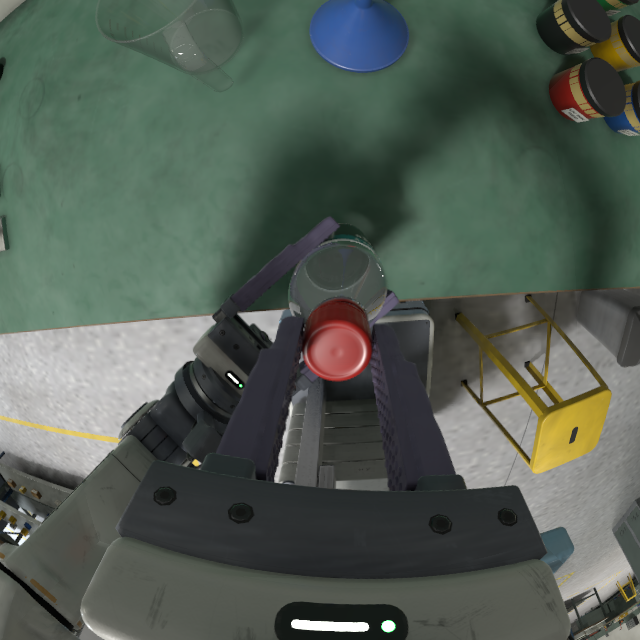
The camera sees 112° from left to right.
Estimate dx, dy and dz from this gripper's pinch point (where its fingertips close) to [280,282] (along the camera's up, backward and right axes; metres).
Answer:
(0.054, -0.232, -0.058)

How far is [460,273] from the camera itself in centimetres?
38.2

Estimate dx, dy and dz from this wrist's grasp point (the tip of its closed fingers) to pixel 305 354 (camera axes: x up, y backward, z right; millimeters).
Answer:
(-8, 15, -16)

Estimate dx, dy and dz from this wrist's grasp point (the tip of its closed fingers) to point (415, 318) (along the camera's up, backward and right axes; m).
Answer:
(0.013, -0.912, 0.316)

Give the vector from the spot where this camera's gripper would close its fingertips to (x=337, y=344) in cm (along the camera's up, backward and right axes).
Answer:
(-0.3, 1.8, -0.1)

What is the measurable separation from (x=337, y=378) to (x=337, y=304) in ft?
0.119

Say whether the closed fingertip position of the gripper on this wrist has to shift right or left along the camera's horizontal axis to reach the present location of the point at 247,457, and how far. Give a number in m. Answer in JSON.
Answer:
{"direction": "left", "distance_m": 0.027}

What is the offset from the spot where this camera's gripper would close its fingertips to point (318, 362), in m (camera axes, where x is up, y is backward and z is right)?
(-0.012, 0.014, -0.010)

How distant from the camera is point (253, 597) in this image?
35mm

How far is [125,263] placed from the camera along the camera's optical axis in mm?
398

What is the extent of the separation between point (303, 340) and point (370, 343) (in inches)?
1.22

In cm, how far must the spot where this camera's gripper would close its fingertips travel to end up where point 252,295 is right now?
10.0

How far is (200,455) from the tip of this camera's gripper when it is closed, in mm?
112

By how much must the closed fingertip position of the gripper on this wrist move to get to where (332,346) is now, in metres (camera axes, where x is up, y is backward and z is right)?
(-0.004, 0.017, -0.003)

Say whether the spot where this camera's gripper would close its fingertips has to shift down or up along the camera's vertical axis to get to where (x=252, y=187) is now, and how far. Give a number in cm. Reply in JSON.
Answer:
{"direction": "up", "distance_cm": 16.3}

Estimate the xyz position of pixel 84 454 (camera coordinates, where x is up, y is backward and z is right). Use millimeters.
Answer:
(-1003, -1853, -1757)

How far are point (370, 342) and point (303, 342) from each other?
1.22 inches

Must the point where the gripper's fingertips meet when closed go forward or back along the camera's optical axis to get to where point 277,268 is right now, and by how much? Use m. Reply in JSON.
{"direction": "forward", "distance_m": 0.073}

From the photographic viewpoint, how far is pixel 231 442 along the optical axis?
80 millimetres

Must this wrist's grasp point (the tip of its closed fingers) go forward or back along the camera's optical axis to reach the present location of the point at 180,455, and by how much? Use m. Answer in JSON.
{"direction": "forward", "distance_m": 0.087}
